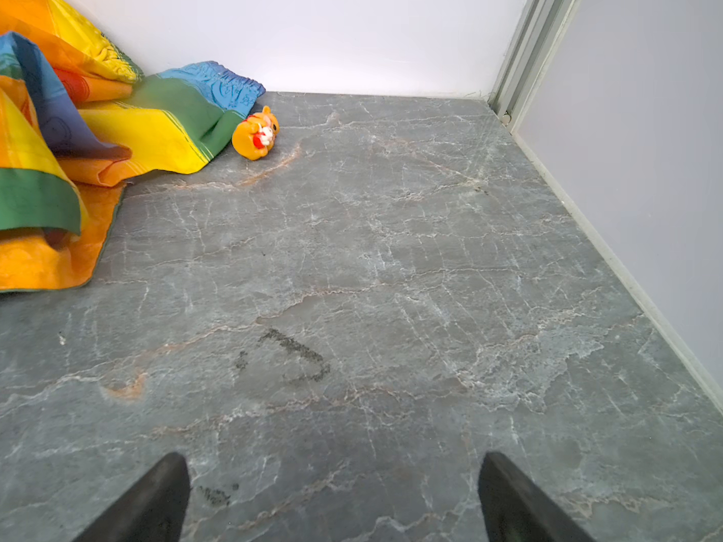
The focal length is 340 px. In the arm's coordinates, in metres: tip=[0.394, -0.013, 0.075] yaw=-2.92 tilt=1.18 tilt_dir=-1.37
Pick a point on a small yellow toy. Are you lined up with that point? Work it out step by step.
Small yellow toy: at (254, 134)
Where the gripper would land, going straight down: (321, 513)
Offset right in the image ≈ -0.057 m
Offset up in the image ≈ 0.235 m
Image right, in the arm's axes = (cos(yaw), sin(yaw)) = (cos(-2.92), sin(-2.92)) = (-0.976, -0.220)
Image up, in the arm's axes = (-sin(yaw), cos(yaw)) = (0.220, -0.976)
Move = offset right × image right + offset up × image up = -0.057 × (-0.976, -0.220) + 0.235 × (0.220, -0.976) = (0.107, -0.217) m
Target = tip + move = (0.394, -0.013) + (0.107, -0.217) = (0.501, -0.230) m
Distance to move = √(0.107² + (-0.217)²) = 0.242 m
Lined up (within 0.02 m)? 0.242 ≥ 0.02, so no
